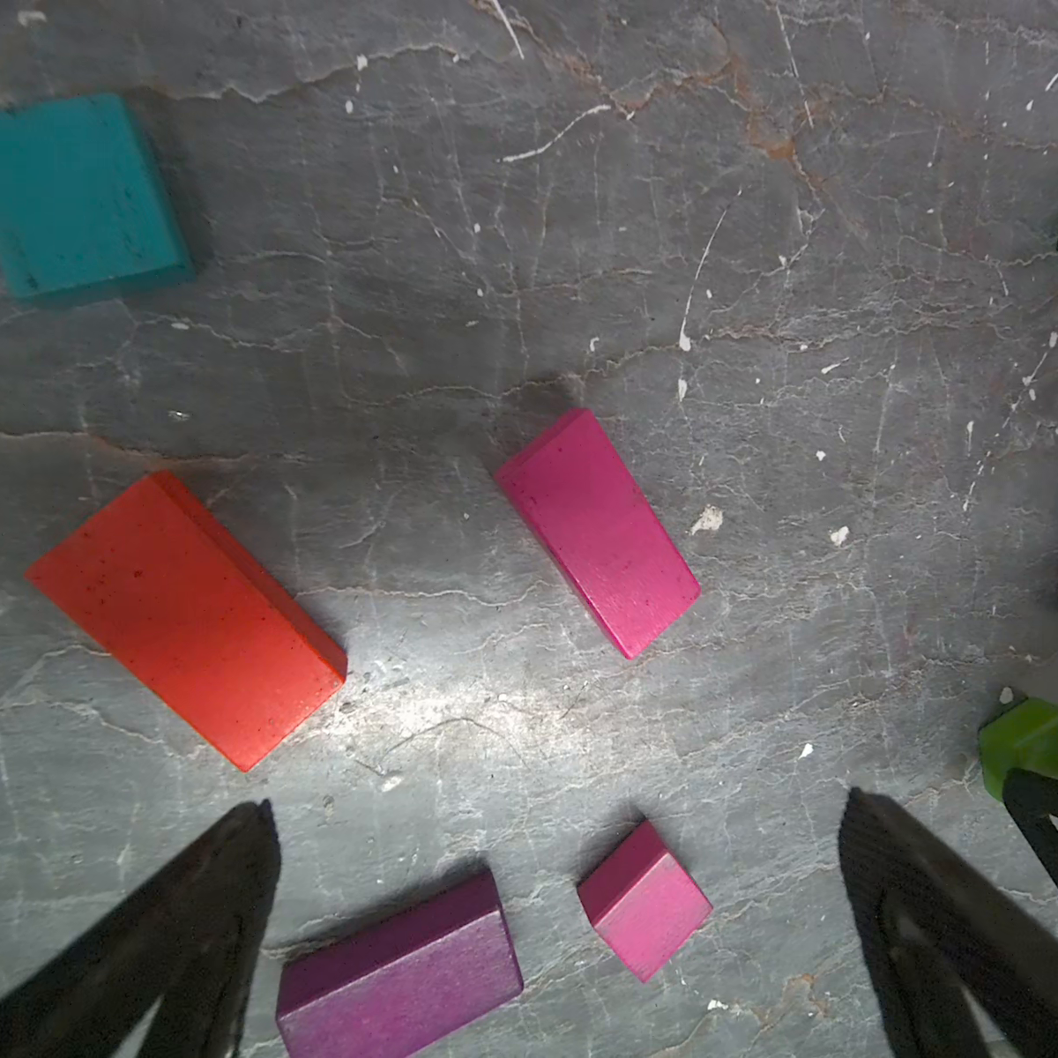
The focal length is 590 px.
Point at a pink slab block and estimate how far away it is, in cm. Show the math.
Location: (577, 497)
Edges: (538, 438), (670, 623)
Span in pixels = √((670 - 538)² + (623 - 438)²) = 227 px
Real span ≈ 6.1 cm
Depth = focal length · real span / span in pixels = 590 · 6.1 / 227 = 15.9 cm
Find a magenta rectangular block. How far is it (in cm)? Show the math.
Location: (642, 897)
Edges: (605, 859), (684, 943)
Span in pixels = √((684 - 605)² + (943 - 859)²) = 115 px
Real span ≈ 3.4 cm
Depth = focal length · real span / span in pixels = 590 · 3.4 / 115 = 17.4 cm
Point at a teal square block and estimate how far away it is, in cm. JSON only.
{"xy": [60, 167], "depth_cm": 11.1}
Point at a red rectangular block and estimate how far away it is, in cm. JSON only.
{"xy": [153, 578], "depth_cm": 12.5}
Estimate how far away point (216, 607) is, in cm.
12.9
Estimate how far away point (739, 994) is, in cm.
21.3
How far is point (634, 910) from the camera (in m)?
0.175
